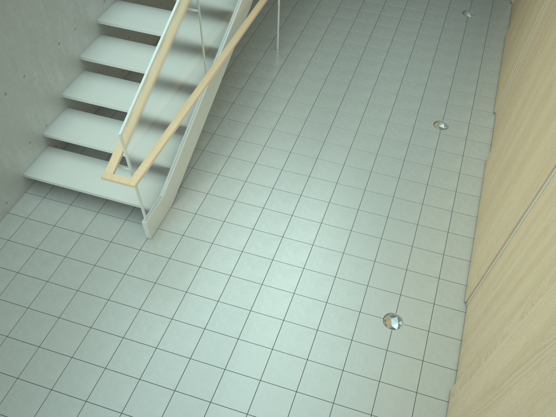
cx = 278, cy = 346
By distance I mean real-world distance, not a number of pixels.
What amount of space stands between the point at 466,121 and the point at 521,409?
4.76m

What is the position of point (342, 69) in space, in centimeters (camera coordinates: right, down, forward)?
(88, -377, 628)

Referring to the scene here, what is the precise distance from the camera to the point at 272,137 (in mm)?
5537

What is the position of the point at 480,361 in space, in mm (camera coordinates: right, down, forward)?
(1459, 110, 3319)

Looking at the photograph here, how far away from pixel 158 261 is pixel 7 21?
250cm

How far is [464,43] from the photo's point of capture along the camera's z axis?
669 cm

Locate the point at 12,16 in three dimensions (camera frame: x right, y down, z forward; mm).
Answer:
(-2426, -3019, 4219)

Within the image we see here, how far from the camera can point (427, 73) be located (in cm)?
629

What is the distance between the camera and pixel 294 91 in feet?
19.7

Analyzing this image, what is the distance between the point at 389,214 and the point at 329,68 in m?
2.79

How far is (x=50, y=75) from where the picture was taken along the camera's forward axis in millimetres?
4841

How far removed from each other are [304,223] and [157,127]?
1674 millimetres

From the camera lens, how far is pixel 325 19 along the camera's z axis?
693cm

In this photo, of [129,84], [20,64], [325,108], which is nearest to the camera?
[20,64]

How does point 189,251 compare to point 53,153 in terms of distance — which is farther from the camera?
point 53,153

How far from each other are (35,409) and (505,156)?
4.85m

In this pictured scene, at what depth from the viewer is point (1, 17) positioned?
13.5ft

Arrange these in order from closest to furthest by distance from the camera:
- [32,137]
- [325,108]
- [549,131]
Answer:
1. [549,131]
2. [32,137]
3. [325,108]

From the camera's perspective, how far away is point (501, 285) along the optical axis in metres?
3.46

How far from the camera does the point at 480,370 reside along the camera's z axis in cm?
327

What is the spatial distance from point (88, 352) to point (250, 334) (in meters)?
1.42

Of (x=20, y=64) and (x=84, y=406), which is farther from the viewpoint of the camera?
(x=20, y=64)

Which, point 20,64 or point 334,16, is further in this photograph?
point 334,16
